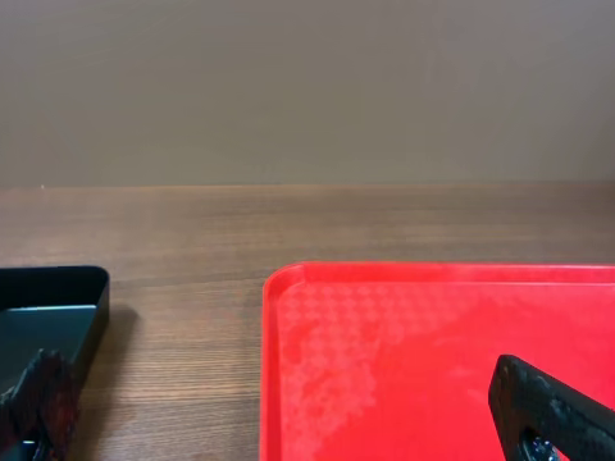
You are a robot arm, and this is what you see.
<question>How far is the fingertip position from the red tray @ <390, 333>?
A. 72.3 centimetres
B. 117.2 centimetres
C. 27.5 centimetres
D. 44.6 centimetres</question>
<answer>C</answer>
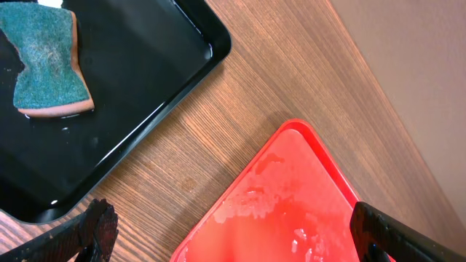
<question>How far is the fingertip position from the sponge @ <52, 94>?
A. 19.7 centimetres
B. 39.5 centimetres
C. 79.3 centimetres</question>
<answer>A</answer>
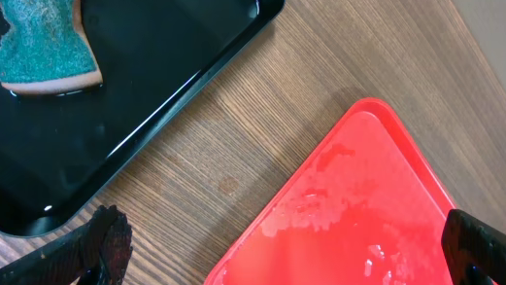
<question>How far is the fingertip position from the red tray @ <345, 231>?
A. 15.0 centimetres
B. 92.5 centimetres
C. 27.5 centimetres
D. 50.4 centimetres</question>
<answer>C</answer>
